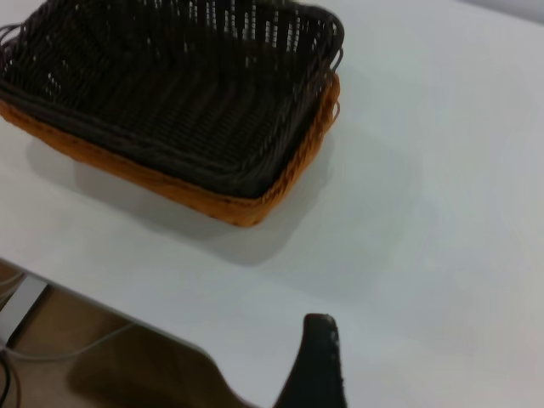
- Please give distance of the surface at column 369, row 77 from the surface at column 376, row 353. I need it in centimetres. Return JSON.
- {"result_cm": 33.4}
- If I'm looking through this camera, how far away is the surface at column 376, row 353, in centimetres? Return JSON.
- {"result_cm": 46.1}
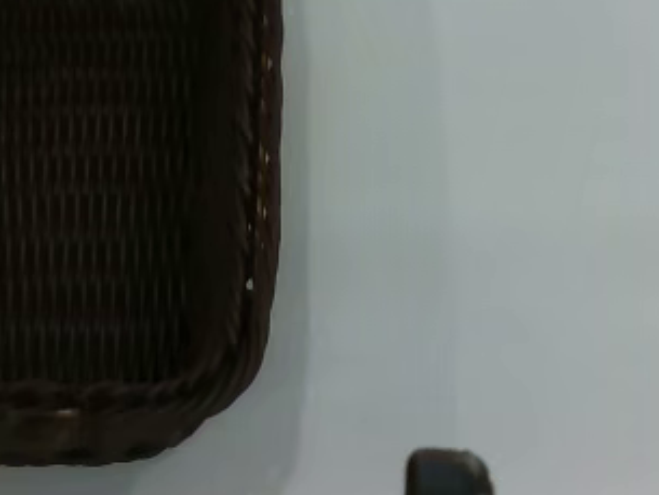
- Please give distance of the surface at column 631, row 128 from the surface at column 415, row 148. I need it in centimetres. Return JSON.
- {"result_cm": 9.5}
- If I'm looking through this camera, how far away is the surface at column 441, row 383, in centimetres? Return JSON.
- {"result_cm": 51.1}
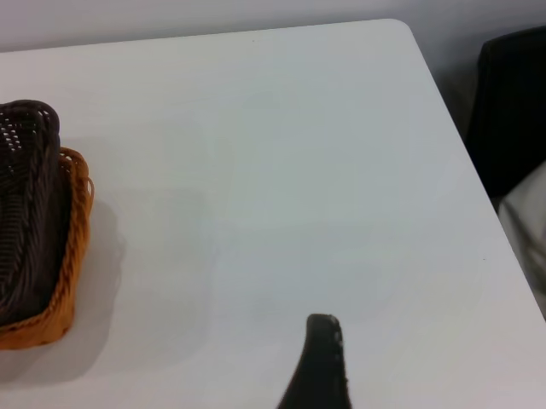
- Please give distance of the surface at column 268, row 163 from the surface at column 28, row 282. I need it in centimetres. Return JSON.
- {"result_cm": 31.0}
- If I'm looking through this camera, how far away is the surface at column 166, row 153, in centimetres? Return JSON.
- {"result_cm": 61.1}
